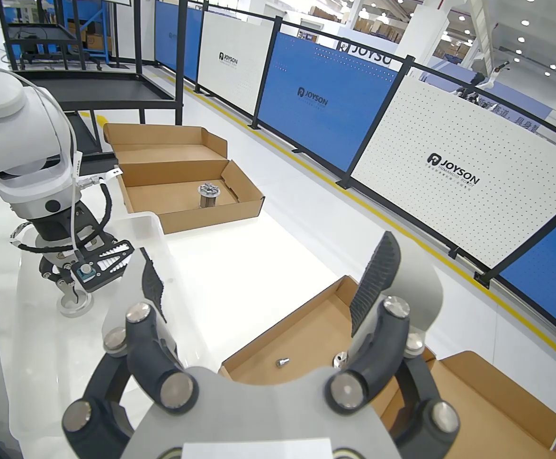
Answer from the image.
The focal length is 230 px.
Input: Report the depth value at the point at <236, 3>. Answer in a sentence.
Output: The point at <236, 3> lies at roughly 346 centimeters from the camera.
Input: Estimate, in the real 3D scene, the distance from the point at <262, 135> to the point at <236, 3>. Answer in a sentence.
Output: Between the point at <262, 135> and the point at <236, 3>, the distance is 305 centimeters.
Input: Pick the farther one: the point at <442, 131> or the point at <224, 95>. Answer in a sentence.
Output: Of the point at <442, 131> and the point at <224, 95>, the more distant from the viewpoint is the point at <224, 95>.
Input: From where this photo was taken, how far away is the point at <285, 149>? Answer in a sentence.
Output: The range from the camera to the point at <285, 149> is 224 centimeters.
Input: distance from camera to the point at <262, 135>? Answer in a sentence.
Output: In this image, the depth of the point at <262, 135> is roughly 233 centimeters.
Input: Depth to the point at <393, 224>, please. Answer in a sentence.
Output: From where the picture was taken, the point at <393, 224> is about 175 centimeters away.
